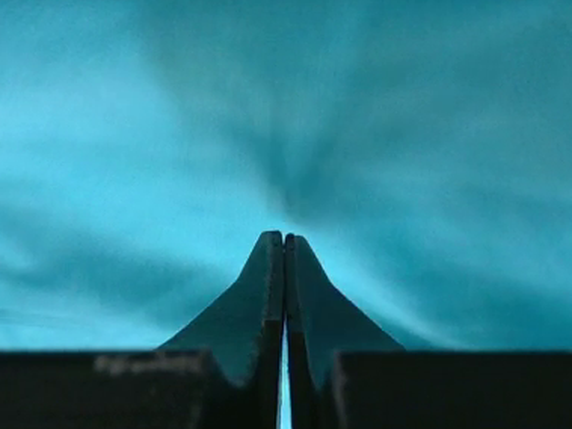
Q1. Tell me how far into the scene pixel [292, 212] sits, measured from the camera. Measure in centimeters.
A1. Somewhere near 16 centimeters.

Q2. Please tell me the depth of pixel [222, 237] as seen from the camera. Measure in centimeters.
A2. Depth: 17 centimeters.

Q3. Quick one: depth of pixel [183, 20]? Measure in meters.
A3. Roughly 0.12 meters.

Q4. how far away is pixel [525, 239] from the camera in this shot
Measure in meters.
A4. The camera is 0.16 meters from pixel [525, 239].

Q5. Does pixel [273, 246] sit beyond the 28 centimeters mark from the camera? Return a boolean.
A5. False

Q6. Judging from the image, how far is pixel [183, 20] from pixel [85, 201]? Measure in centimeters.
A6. Around 7 centimeters, point to point.

